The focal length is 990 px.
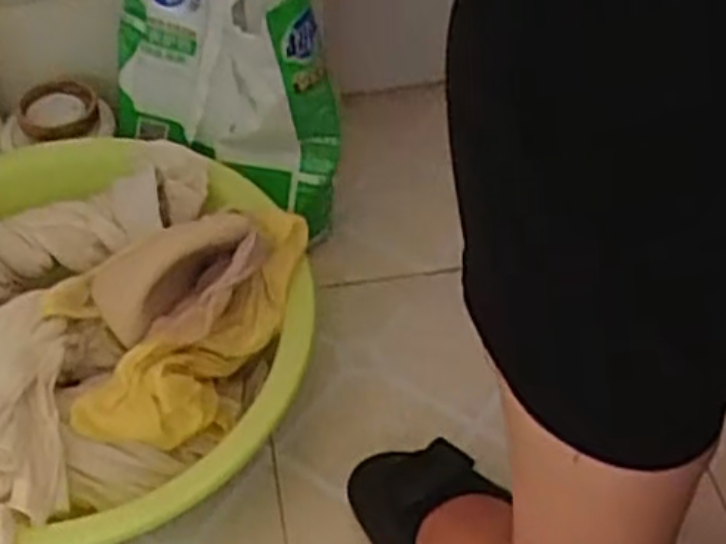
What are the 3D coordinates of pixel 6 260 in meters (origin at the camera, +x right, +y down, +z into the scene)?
(-0.269, -0.009, 0.727)

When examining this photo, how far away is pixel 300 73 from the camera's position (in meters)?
0.712

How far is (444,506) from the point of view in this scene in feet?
2.057

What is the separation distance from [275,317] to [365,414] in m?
0.131

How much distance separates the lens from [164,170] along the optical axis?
770 mm

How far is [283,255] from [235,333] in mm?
73

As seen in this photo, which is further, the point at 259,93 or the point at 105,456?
the point at 259,93

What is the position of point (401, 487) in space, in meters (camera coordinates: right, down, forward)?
(0.026, 0.144, 0.663)

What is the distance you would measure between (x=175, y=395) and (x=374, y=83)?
0.776 m

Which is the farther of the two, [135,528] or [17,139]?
[17,139]

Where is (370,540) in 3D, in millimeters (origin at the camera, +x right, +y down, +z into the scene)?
(5, 181, 666)

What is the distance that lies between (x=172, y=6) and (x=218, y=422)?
35.4 cm

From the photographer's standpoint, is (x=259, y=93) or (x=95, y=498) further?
(x=259, y=93)

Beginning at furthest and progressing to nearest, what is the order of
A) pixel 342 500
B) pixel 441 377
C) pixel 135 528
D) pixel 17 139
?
pixel 17 139 → pixel 441 377 → pixel 342 500 → pixel 135 528

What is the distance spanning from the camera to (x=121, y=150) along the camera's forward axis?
788mm

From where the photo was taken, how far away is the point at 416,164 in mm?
938

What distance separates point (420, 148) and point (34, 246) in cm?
38.3

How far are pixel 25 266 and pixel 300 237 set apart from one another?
21.7 cm

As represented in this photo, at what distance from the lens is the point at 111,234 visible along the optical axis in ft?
2.437

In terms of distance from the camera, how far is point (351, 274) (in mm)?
848

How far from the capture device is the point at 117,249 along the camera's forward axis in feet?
2.442

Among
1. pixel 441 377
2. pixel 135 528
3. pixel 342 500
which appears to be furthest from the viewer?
pixel 441 377

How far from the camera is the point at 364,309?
2.735 ft
